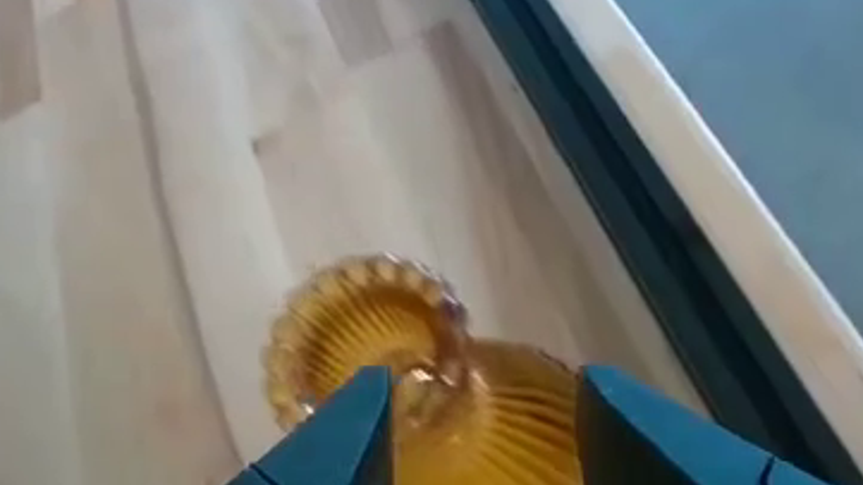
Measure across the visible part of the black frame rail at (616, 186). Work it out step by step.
Real size ≈ 2.2 cm
Edges: (590, 204), (654, 162)
Apparent size = √((654 - 590)² + (204 - 162)²) = 77 px
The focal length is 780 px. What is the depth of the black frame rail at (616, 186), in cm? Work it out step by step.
Depth = focal length · real size / apparent size = 780 · 2.2 / 77 = 22.3 cm
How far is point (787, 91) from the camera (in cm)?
123.3
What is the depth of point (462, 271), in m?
0.246
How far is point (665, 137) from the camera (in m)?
0.241
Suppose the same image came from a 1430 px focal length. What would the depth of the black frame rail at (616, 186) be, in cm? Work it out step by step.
Depth = focal length · real size / apparent size = 1430 · 2.2 / 77 = 40.9 cm
